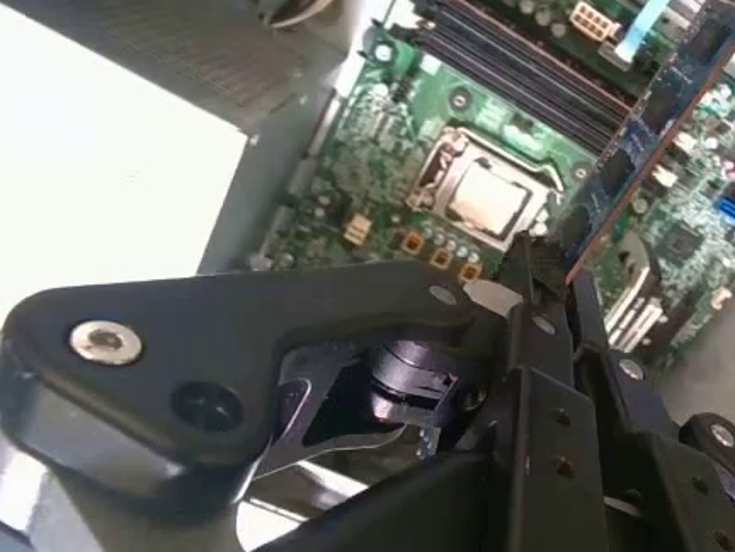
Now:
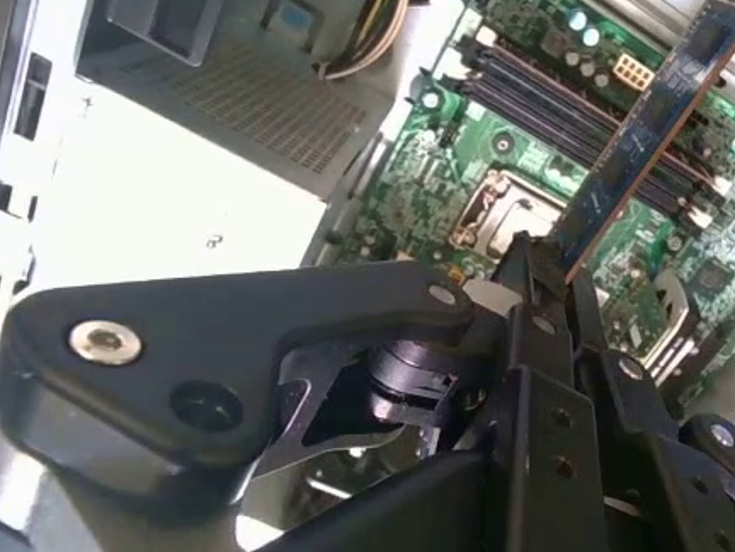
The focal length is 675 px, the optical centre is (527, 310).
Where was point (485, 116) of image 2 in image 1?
[441, 70]
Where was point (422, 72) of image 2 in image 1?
[374, 23]
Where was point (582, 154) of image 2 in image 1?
[543, 110]
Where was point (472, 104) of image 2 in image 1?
[426, 57]
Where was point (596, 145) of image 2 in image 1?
[557, 101]
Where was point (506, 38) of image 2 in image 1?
out of view
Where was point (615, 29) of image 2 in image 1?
out of view
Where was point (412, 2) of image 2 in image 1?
out of view
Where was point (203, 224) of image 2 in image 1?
[117, 156]
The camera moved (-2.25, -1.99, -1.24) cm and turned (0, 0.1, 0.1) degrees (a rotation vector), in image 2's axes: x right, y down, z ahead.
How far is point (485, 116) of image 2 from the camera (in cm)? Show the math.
In image 1: (441, 70)
Lens distortion: small
Corrected for the turn = (441, 70) rotated by (0, -0.1, -0.1) degrees = (439, 70)
Parallax in x = 439 − 485 = -46 px
Pixels from centre = 439 − 527 = -88 px
Depth = (focal length × move right − pixels from centre × move ahead) / parallax = (675 × (-2.25) − (-88) × (-1.24)) / (-46) = (-1518.75 − 109.12) / (-46) = -1627.87 / (-46) = 35.4 cm
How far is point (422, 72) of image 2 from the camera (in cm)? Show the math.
In image 1: (374, 23)
Lens distortion: small
Corrected for the turn = (374, 23) rotated by (0, -0.1, -0.1) degrees = (372, 23)
Parallax in x = 372 − 422 = -50 px
Pixels from centre = 372 − 527 = -155 px
Depth = (focal length × move right − pixels from centre × move ahead) / parallax = (675 × (-2.25) − (-155) × (-1.24)) / (-50) = (-1518.75 − 192.2) / (-50) = -1710.95 / (-50) = 34.2 cm
